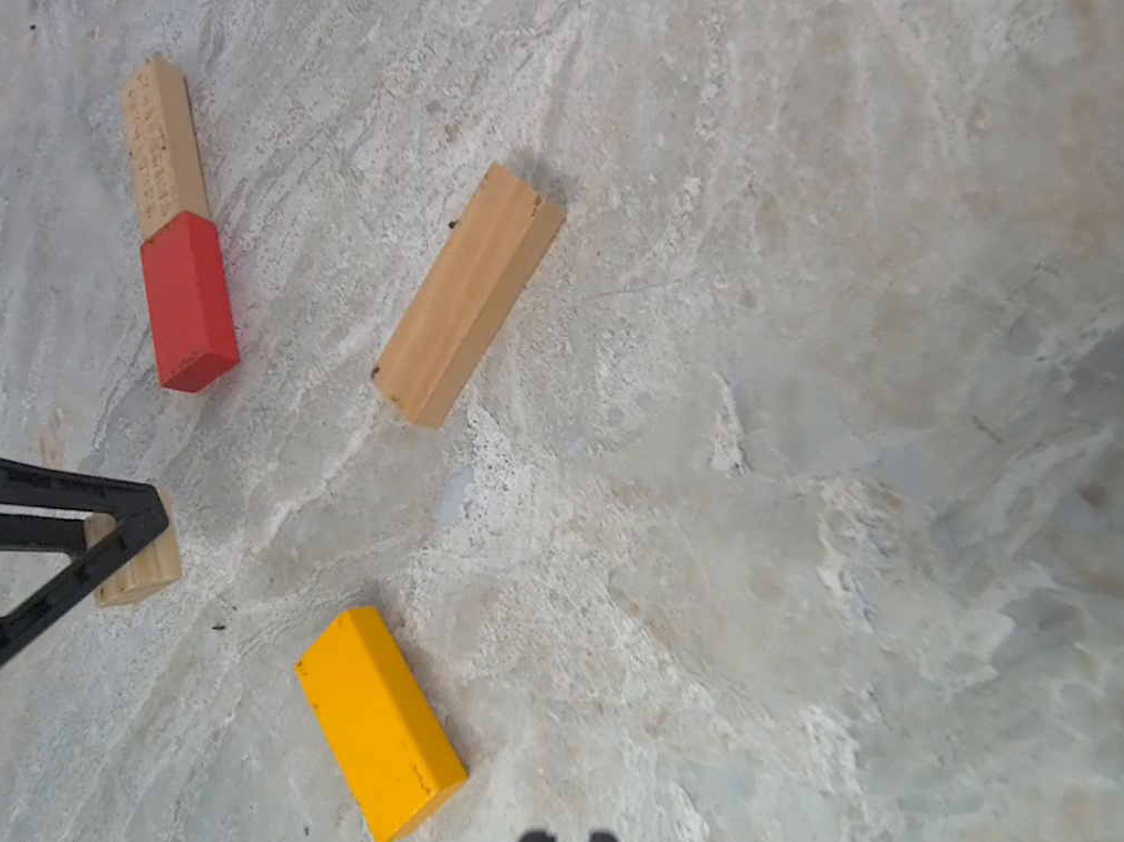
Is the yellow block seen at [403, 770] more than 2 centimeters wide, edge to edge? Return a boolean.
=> True
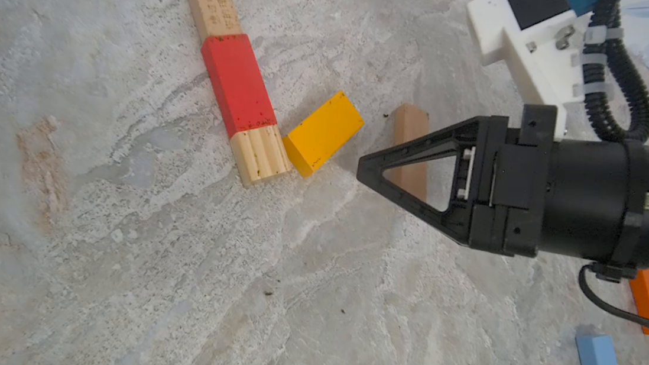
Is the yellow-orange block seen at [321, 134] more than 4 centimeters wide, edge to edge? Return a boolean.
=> False
